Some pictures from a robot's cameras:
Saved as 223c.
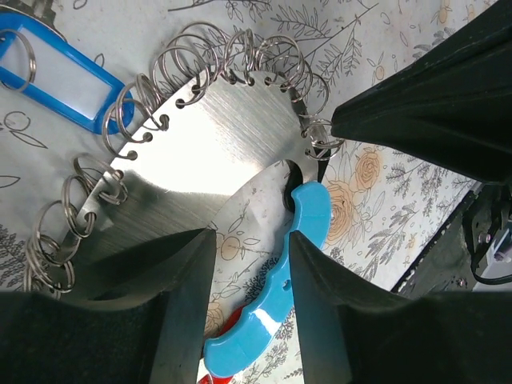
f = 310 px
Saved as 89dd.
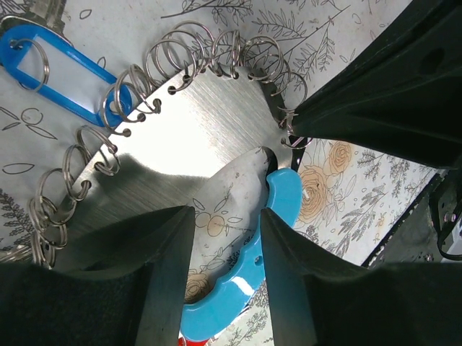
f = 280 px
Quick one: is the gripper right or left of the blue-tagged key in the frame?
Right
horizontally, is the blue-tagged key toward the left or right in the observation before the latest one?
Left
